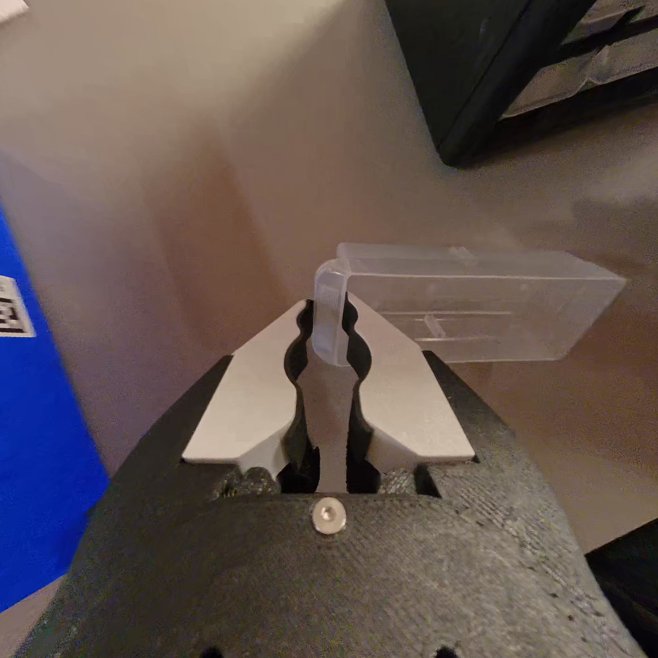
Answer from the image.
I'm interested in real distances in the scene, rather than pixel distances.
Q1. Can you estimate how far the spot at pixel 385,47 is from the spot at pixel 171,18?
A1. about 6.1 inches

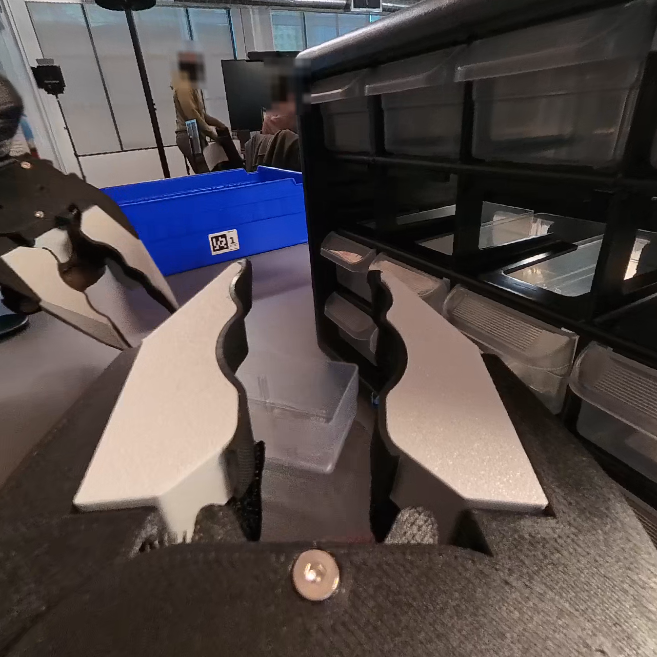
Q2. Can you estimate how far the spot at pixel 545,272 is from the spot at pixel 531,121?
A2. about 3.0 inches

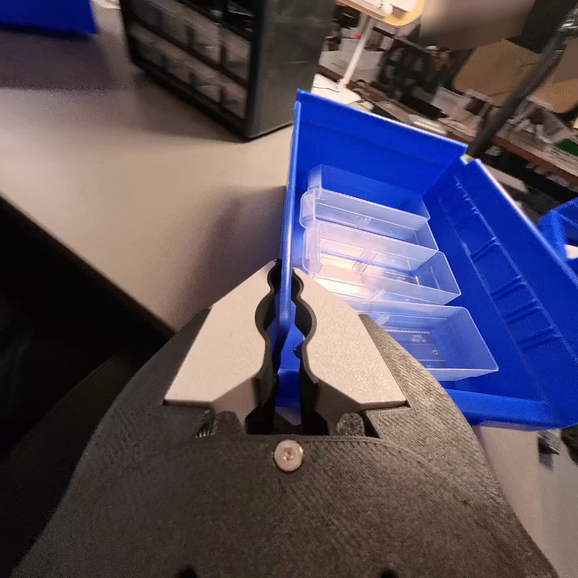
Q3. Can you estimate how far the spot at pixel 327,284 is from the spot at pixel 230,349?
A3. about 6.0 inches

